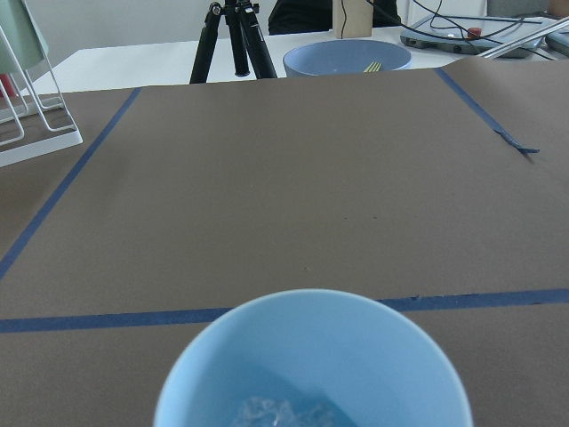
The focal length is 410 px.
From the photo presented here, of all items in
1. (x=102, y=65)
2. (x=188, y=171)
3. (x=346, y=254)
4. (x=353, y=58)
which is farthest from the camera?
(x=102, y=65)

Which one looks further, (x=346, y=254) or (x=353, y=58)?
(x=353, y=58)

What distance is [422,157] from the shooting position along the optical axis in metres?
0.363

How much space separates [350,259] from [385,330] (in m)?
0.111

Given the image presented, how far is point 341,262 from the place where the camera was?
0.862 feet

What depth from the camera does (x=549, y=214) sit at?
0.950 feet

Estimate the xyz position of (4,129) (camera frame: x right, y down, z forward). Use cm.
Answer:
(-30.9, -9.5, 45.3)

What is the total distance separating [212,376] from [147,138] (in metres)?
0.327

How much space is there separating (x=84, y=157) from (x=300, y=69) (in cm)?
38.8

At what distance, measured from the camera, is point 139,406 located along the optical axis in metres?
0.194

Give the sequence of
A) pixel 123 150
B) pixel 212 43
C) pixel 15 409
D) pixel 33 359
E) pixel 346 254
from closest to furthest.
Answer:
pixel 15 409 → pixel 33 359 → pixel 346 254 → pixel 123 150 → pixel 212 43

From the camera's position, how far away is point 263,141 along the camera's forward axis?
40.6 centimetres

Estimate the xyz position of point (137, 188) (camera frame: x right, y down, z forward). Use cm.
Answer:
(-12.5, -2.4, 35.1)

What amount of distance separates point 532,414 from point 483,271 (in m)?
0.089

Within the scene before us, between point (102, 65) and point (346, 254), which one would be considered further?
point (102, 65)

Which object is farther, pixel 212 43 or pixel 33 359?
pixel 212 43

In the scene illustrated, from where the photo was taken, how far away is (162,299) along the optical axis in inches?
9.75

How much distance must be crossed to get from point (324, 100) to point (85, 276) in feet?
1.063

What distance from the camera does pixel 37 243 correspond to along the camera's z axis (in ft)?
0.980

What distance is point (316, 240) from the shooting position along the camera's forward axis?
28.2 centimetres

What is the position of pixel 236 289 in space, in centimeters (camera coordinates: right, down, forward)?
(-2.9, 4.5, 25.0)

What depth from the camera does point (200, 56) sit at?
58.6 cm
